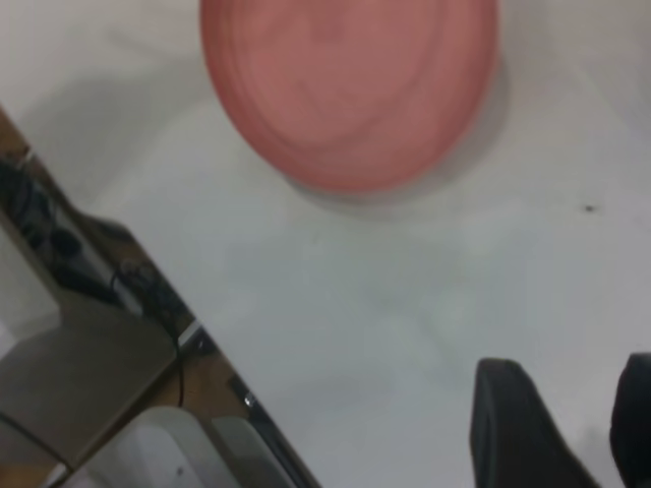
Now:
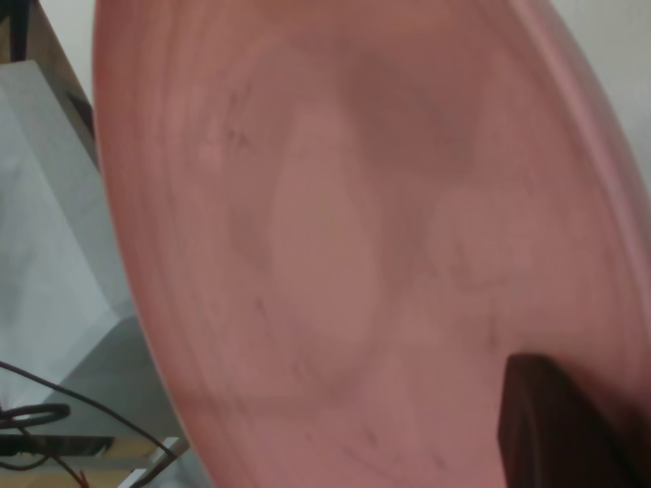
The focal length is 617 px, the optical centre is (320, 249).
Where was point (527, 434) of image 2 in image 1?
on the gripper
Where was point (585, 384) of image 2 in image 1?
moved
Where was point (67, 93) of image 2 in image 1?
out of view
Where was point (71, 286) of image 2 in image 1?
out of view
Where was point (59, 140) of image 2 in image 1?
out of view
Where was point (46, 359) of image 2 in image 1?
out of view
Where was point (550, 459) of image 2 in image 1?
on the gripper
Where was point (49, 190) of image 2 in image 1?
out of view
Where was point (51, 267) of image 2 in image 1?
out of view
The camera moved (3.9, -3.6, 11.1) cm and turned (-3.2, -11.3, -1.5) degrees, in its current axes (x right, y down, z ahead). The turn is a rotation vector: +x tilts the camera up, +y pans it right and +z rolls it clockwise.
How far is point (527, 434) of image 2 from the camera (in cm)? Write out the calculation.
In image 1: it moves with the camera, so can't triangulate
Depth by eye ≈ 9.7 cm
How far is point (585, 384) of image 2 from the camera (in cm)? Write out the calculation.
In image 1: it moved, so can't triangulate
Depth by eye ≈ 11.2 cm
